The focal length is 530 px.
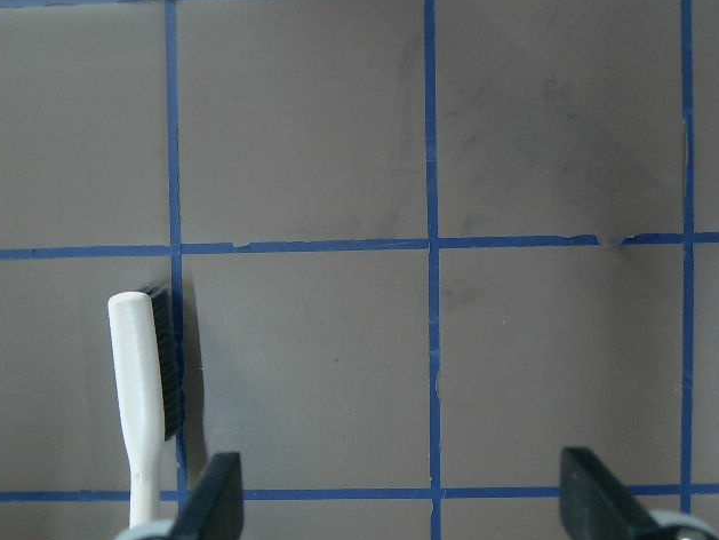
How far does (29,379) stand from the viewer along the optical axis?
0.514 meters

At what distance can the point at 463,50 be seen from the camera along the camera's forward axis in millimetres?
485

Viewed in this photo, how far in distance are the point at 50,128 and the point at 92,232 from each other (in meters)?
0.105

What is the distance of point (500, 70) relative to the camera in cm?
48.5

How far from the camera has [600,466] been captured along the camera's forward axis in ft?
0.435

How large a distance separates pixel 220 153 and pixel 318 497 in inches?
13.39

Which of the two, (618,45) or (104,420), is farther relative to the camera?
(104,420)

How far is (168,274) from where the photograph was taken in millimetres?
504

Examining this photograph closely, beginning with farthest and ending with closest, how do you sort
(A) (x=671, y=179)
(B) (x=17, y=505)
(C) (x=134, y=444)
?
(B) (x=17, y=505)
(A) (x=671, y=179)
(C) (x=134, y=444)

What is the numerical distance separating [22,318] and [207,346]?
0.597 feet

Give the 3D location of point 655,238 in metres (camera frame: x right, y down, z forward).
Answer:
(0.275, -0.029, 0.488)

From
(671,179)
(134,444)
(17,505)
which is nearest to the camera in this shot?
(134,444)

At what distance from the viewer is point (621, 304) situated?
49.1 cm

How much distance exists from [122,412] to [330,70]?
356mm

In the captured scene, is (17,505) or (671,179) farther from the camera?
(17,505)

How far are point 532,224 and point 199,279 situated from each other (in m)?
0.317

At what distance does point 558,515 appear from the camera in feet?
1.647

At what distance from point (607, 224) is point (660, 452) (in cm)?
22.1

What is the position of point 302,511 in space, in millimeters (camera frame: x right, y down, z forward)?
(-55, 233, 511)

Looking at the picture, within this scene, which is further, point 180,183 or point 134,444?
point 180,183

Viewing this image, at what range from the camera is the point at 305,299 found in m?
0.501

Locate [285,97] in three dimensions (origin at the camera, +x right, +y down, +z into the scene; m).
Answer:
(-0.069, -0.161, 0.492)

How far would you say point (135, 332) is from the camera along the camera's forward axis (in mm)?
451
